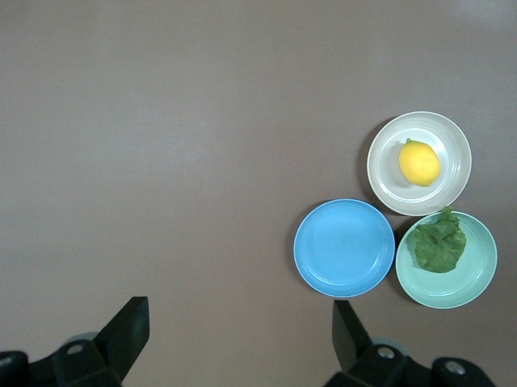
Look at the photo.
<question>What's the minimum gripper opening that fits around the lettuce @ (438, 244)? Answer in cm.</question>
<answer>Best guess: 10.2cm.</answer>
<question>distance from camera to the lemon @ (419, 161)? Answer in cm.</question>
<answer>54.7cm.</answer>
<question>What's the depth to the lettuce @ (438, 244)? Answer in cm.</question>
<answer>The depth is 61.2cm.</answer>
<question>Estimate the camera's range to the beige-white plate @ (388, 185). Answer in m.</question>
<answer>Somewhere near 0.610m.</answer>
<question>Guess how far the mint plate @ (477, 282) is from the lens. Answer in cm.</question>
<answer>Roughly 62.6cm from the viewpoint.</answer>
